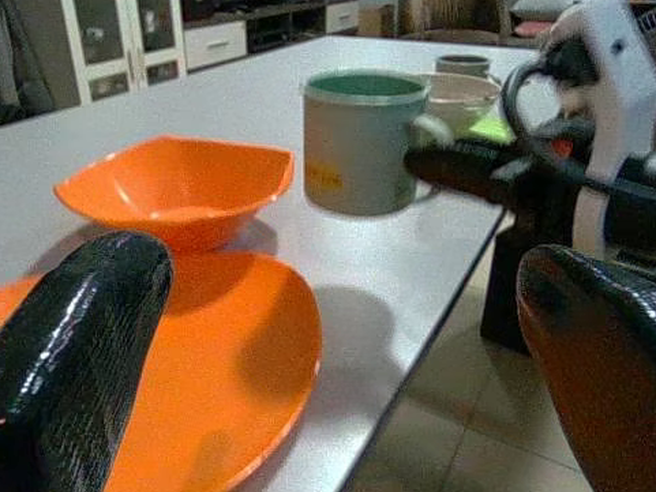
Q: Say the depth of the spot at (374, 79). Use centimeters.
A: 36.6 centimeters
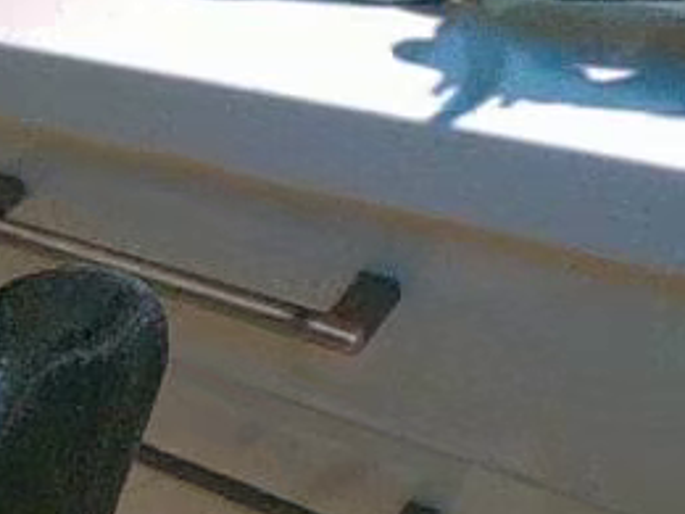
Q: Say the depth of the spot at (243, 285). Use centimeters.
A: 37.6 centimeters
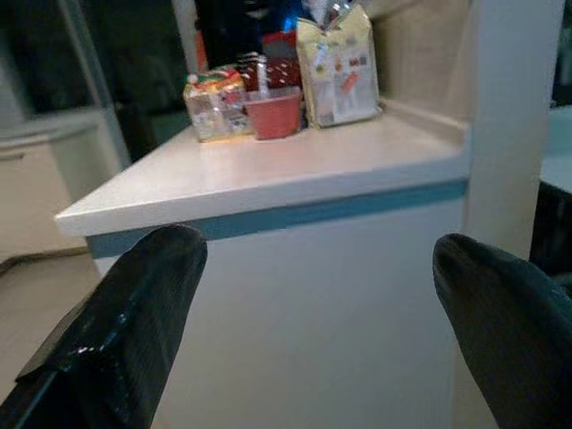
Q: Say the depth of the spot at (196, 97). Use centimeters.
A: 84.1 centimeters
